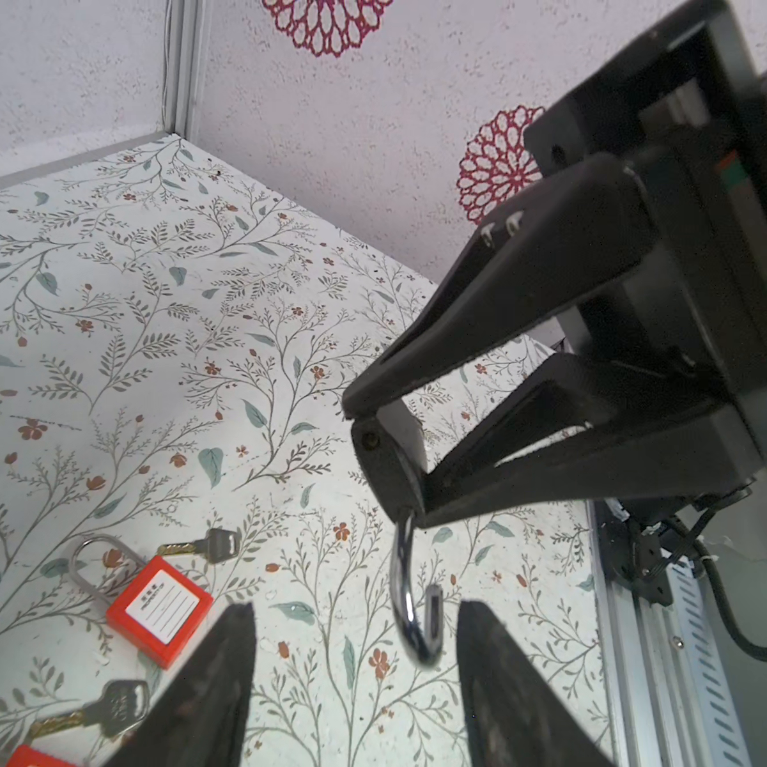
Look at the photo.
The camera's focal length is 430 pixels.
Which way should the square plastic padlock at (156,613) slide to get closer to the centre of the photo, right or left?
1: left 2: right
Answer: 2
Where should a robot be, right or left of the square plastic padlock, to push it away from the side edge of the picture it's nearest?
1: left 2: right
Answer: 1
